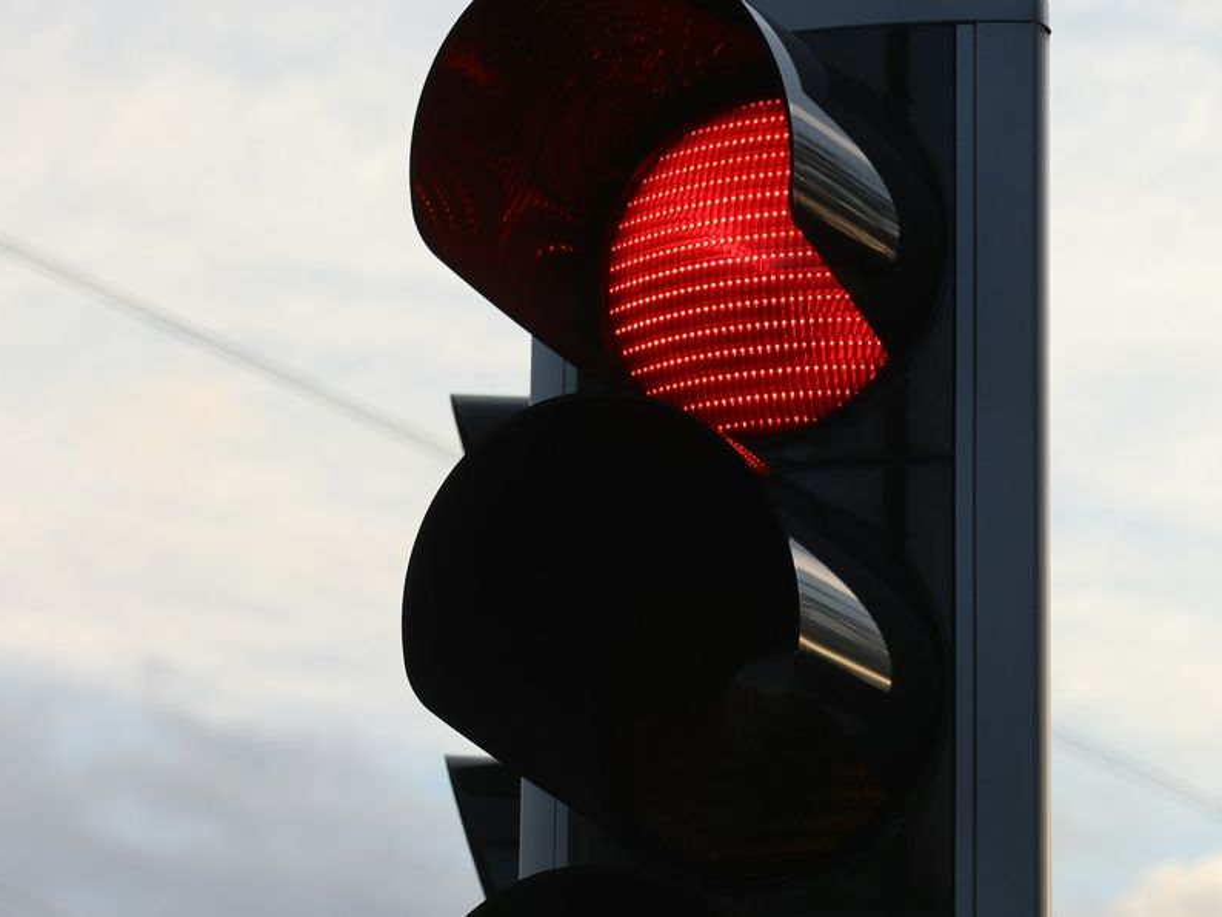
Can I get the width of the illuminated red lamp?
Answer:
0.18 meters
I'd like the distance from the camera to the illuminated red lamp.
Answer:
1.97 meters
